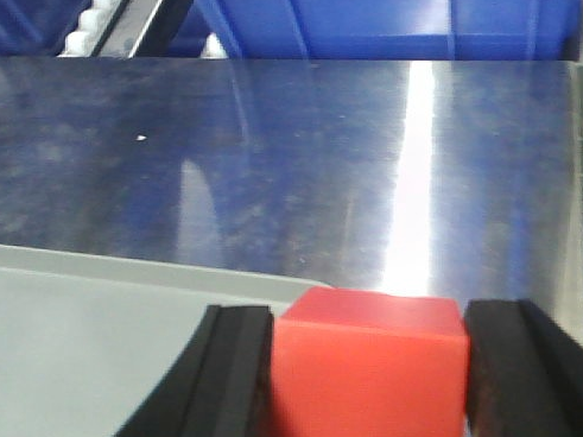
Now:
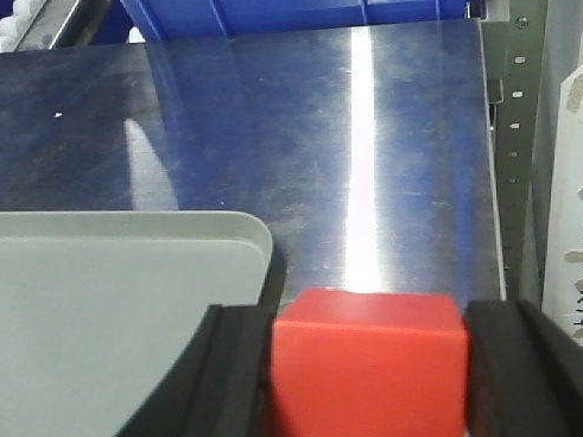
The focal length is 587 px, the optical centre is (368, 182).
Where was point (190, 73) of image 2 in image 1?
[270, 101]
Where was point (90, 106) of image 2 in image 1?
[172, 130]
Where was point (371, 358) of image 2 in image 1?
moved
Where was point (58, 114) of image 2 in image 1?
[141, 137]
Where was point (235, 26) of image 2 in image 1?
[318, 50]
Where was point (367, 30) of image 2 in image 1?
[454, 66]
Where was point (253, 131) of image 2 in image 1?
[334, 178]
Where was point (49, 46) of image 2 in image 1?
[130, 53]
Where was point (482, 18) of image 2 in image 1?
[578, 61]
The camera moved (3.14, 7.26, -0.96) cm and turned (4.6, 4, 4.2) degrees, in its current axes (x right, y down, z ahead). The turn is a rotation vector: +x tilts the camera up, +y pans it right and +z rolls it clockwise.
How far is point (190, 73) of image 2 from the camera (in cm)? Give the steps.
Match in image 1: (270, 101)
Lens distortion: small
Without the rotation = (270, 101) rotated by (-4.6, -4, -4.2) degrees = (224, 157)
Parallax in y = 157 - 73 = 84 px
Pixels from centre = 157 - 182 = -25 px
Depth = (focal length * move down - pixels from centre * move ahead) / parallax = (587 * 7.26 - (-25) * (-0.96)) / 84 = (4261.62 - 24) / 84 = 4237.62 / 84 = 50.4 cm
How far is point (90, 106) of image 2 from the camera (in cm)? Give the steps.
Match in image 1: (172, 130)
Lens distortion: small
Without the rotation = (172, 130) rotated by (-4.6, -4, -4.2) degrees = (124, 193)
Parallax in y = 193 - 106 = 87 px
Pixels from centre = 193 - 182 = 11 px
Depth = (focal length * move down - pixels from centre * move ahead) / parallax = (587 * 7.26 - 11 * (-0.96)) / 87 = (4261.62 - (-10.56)) / 87 = 4272.18 / 87 = 49.1 cm
